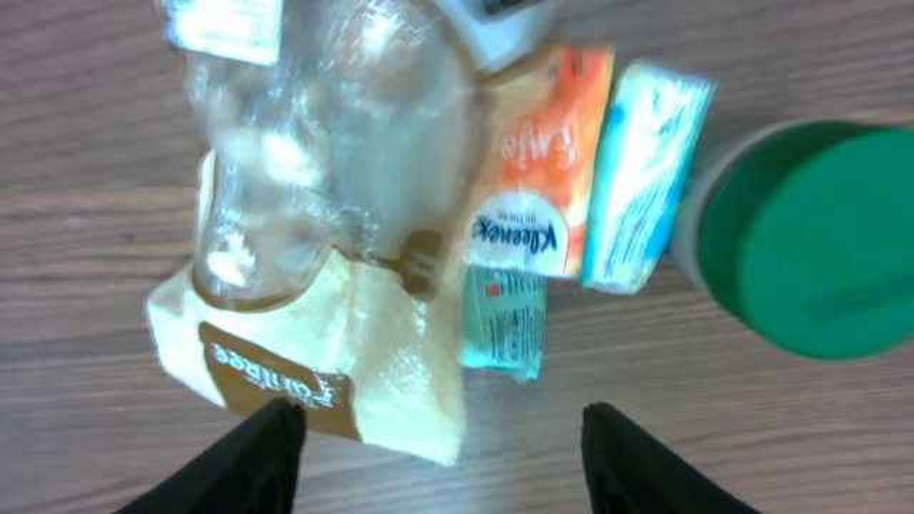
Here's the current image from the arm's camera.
Q: How far should the jaws open to grab the orange packet seen at (529, 220)?
A: About 3.3 cm
Q: wondering how long the orange packet seen at (529, 220) is
A: About 7.2 cm
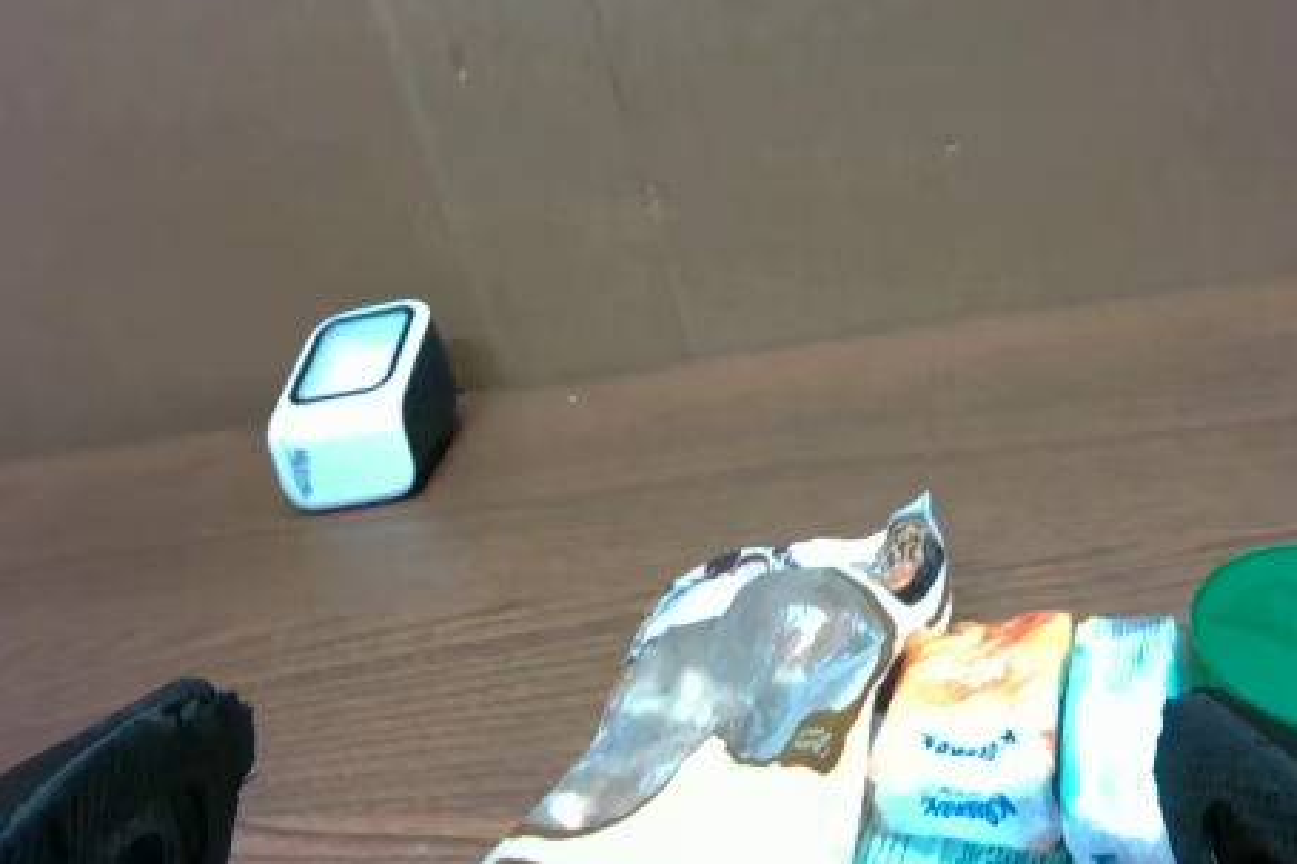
Q: How far should the jaws open to grab the packet seen at (964, 751)?
A: About 4.7 cm
